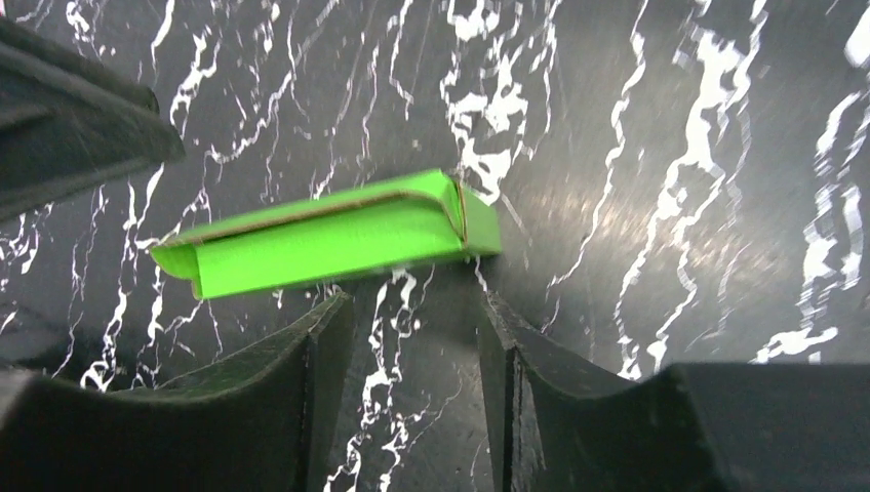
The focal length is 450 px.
Q1. How far past the fingertips, in the pointing direction, is the bright green thin-card paper box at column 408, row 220? Give it in inches. Answer in JSON.
A1. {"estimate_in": 1.3}

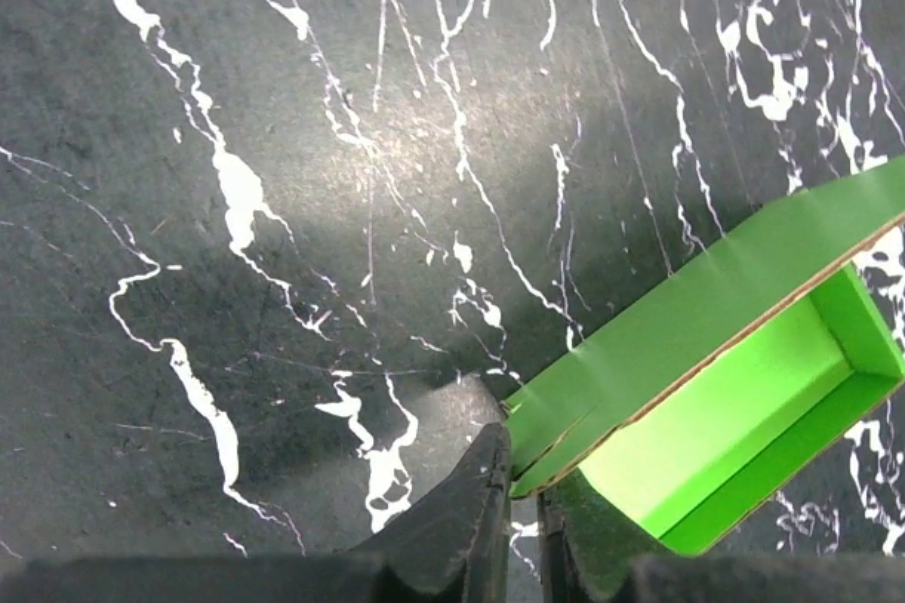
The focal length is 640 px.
Q2. How far past the fingertips, in the pointing direction, is the box at column 717, row 384? Give it in inches. Answer in JSON.
A2. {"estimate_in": 2.6}

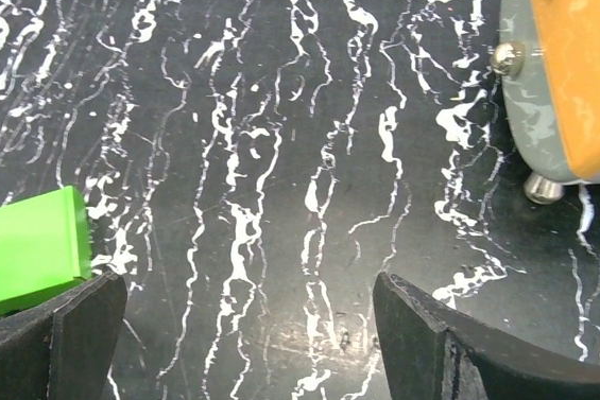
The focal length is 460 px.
Q3. How far past the fingertips, in the pointing direction, is the bright green thin-card paper box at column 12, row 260? Give it in inches. Answer in JSON.
A3. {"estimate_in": 5.1}

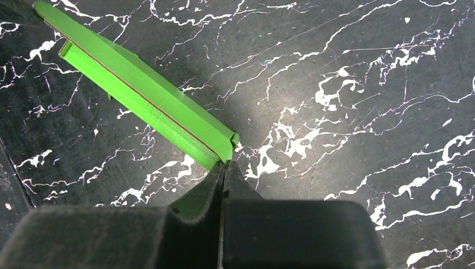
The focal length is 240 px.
Q4. How far past the fingertips, in the pointing direction, is the bright green thin-card paper box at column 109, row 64? Give it in inches. Answer in JSON.
A4. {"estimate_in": 1.8}

